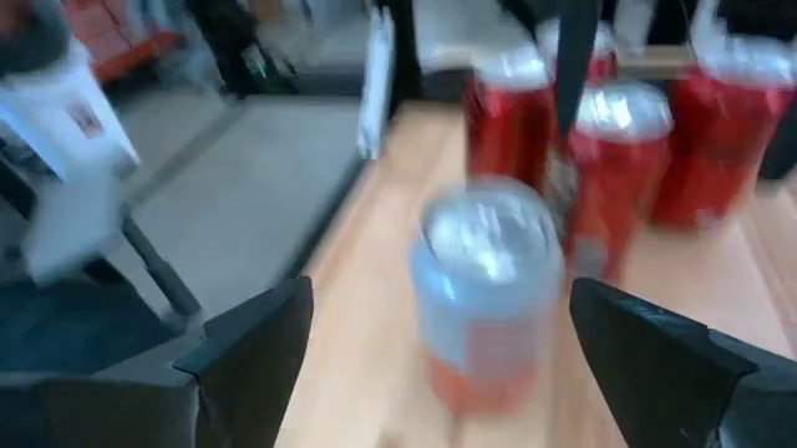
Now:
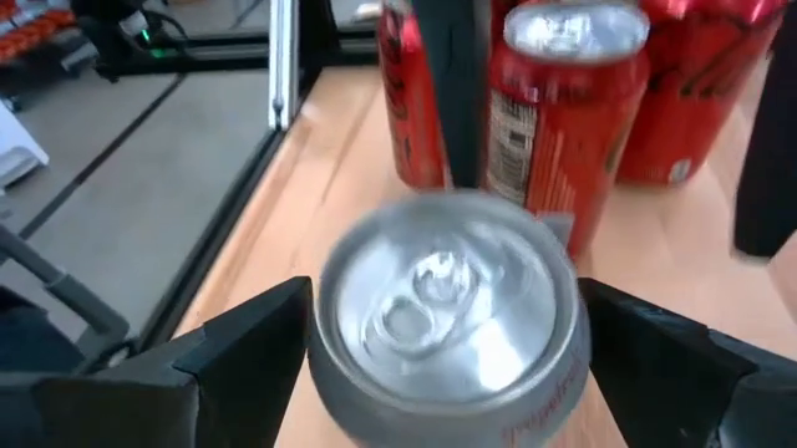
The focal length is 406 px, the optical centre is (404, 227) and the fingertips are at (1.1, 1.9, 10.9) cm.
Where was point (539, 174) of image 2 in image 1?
[582, 217]
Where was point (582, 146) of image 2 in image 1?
[615, 199]
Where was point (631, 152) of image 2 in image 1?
[664, 202]
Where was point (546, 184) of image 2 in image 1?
[587, 225]
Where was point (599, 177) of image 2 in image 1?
[630, 222]
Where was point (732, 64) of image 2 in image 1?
[748, 141]
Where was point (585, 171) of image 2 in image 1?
[618, 217]
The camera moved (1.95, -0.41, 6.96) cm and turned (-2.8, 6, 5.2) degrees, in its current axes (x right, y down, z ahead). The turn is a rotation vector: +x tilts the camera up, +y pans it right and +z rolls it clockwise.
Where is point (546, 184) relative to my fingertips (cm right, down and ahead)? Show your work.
In image 1: (587, 225)
Lens distortion: small
Corrected for the turn = (587, 225) rotated by (2.8, -6, -5.2) degrees = (537, 192)
Parallax in x = 537 − 546 = -9 px, too small to triangulate
Depth by eye ≈ 18.2 cm
Right of the camera = (x − centre x) × depth ÷ focal length = (546 − 404) × 18.2 ÷ 406 = 6.4 cm
Down from the camera = (y − centre y) × depth ÷ focal length = (184 − 227) × 18.2 ÷ 406 = -1.9 cm
Offset = (right, down, depth) − fingertips = (6.4, -1.9, 18.2) − (1.1, 1.9, 10.9) = (5.3, -3.8, 7.3) cm
If I closed now, would that point be between the fingertips? no
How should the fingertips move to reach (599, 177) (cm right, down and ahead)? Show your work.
In image 1: (630, 222)
Lens distortion: small
Corrected for the turn = (630, 222) rotated by (2.8, -6, -5.2) degrees = (576, 185)
Parallax in x = 576 − 599 = -23 px
Pixels from centre = 576 − 404 = 172 px
Depth = (focal length × move right − pixels from centre × move ahead) ÷ parallax = (406 × 1.95 − 172 × 6.96) ÷ (-23) = (791.7 − 1197.12) ÷ (-23) = -405.42 ÷ (-23) = 17.6 cm
Right of the camera = (x − centre x) × depth ÷ focal length = (599 − 404) × 17.6 ÷ 406 = 8.5 cm
Down from the camera = (y − centre y) × depth ÷ focal length = (177 − 227) × 17.6 ÷ 406 = -2.2 cm
Offset = (right, down, depth) − fingertips = (8.5, -2.2, 17.6) − (1.1, 1.9, 10.9) = (7.4, -4.1, 6.7) cm
If I closed now, would that point be between the fingertips? no
